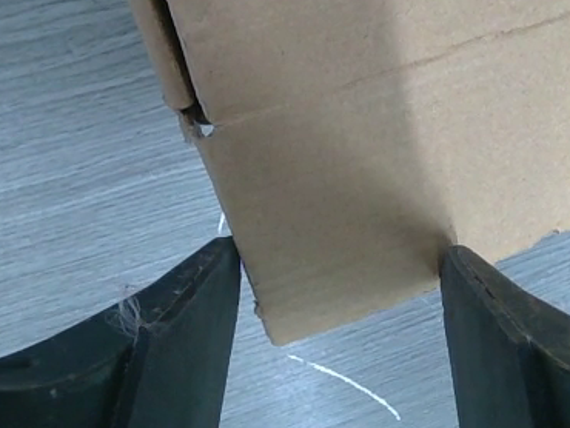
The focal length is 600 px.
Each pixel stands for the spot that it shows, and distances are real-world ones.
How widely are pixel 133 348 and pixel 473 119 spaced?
8.9cm

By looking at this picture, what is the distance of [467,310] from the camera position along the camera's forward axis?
11.4cm

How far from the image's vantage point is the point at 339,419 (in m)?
0.29

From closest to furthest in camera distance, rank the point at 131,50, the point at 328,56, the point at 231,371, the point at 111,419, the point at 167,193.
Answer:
the point at 111,419 < the point at 328,56 < the point at 131,50 < the point at 167,193 < the point at 231,371

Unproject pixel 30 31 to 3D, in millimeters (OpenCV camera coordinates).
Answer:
(-76, -55, 184)

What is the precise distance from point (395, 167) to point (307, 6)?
0.04 meters

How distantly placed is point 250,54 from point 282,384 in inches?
7.44

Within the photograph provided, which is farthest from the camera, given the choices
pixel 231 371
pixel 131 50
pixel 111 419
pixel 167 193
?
pixel 231 371

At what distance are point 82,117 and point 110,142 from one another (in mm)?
12

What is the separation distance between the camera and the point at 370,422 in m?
0.30

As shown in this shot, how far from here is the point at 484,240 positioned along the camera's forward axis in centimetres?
14.6

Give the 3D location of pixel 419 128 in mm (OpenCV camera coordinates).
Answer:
(30, -19, 131)

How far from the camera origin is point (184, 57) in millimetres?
119

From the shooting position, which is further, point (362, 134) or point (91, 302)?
point (91, 302)

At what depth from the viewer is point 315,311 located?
0.478ft

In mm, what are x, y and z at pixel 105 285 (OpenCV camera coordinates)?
(-65, 26, 230)

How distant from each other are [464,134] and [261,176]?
0.155 feet

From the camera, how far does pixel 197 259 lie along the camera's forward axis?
0.13 meters

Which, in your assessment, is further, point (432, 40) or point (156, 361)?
point (432, 40)

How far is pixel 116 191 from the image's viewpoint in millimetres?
214

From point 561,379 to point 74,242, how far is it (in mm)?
186

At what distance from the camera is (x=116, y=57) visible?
192 mm
